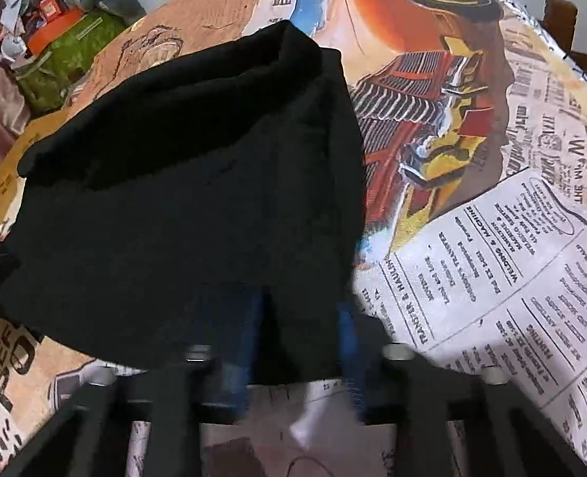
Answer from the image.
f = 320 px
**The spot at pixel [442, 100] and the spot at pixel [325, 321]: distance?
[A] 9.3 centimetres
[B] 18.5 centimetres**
B

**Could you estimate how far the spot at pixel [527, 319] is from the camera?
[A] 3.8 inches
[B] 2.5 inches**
A

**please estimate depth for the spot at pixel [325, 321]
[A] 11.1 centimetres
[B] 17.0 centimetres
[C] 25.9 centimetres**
A

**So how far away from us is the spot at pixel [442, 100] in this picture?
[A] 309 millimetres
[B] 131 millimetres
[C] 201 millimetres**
C

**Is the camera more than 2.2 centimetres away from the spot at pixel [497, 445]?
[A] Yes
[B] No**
A

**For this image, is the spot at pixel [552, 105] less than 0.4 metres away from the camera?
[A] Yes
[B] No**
A

